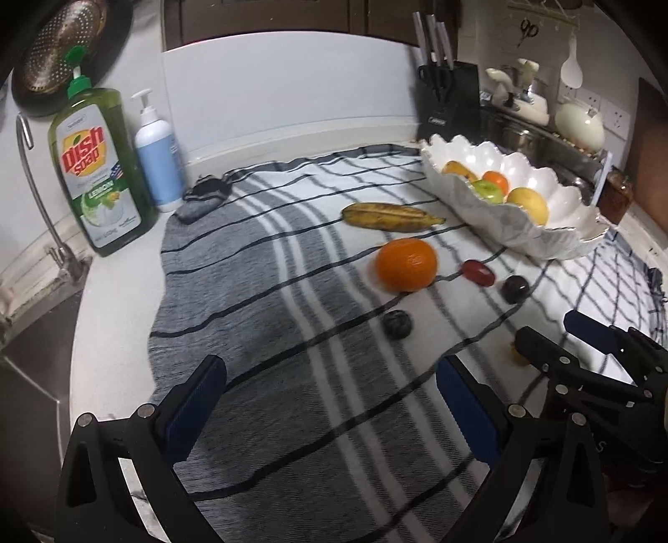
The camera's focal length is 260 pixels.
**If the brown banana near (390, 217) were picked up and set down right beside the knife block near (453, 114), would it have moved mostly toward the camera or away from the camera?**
away from the camera

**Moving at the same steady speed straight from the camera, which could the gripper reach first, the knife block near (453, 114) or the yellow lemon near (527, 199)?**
the yellow lemon

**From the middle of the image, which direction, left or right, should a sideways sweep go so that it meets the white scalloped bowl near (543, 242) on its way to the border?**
right

